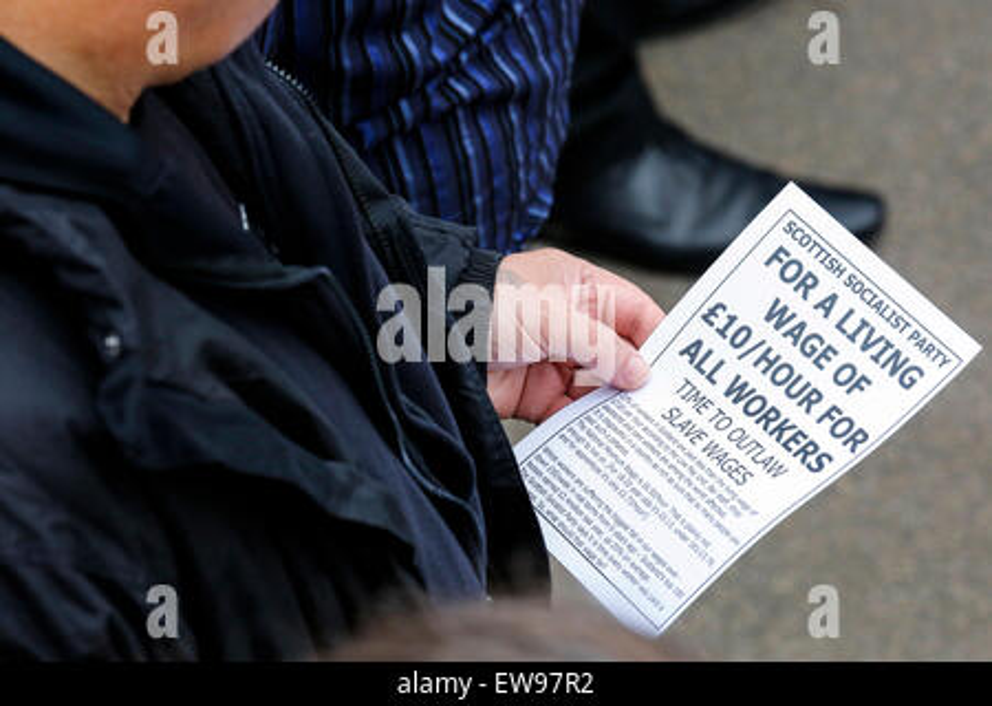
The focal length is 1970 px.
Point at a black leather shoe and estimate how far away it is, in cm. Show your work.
Pixel: (680, 201)
Opposite edges: (556, 201), (882, 206)
Span in pixels = √((882 − 556)² + (206 − 201)²) = 326 px
True span ≈ 25.0 cm
Distance from the camera = focal length × true span / span in pixels = 1970 × 25.0 / 326 = 151.1 cm
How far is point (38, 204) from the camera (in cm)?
68.7
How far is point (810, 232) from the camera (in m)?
0.93
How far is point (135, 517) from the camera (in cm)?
69.9
